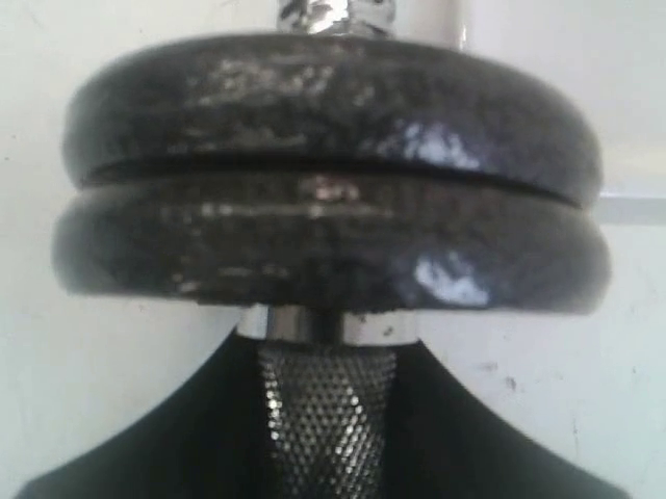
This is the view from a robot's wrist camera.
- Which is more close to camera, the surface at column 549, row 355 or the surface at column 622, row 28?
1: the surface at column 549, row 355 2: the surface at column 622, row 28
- 1
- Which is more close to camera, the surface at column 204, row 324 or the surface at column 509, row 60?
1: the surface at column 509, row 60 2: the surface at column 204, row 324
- 2
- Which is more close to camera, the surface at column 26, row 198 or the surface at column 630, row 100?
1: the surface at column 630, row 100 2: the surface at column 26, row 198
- 2
